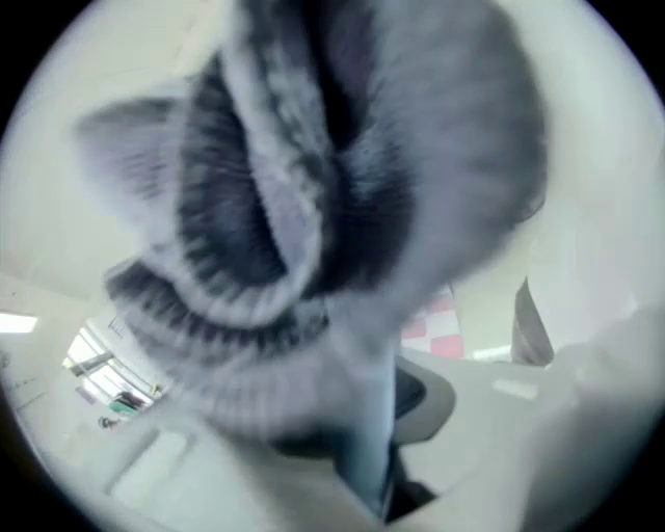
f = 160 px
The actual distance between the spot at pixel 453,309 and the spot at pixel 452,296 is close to 47mm.
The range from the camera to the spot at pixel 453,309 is 411mm.
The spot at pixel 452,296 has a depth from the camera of 441mm.
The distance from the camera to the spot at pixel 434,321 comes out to 419mm.
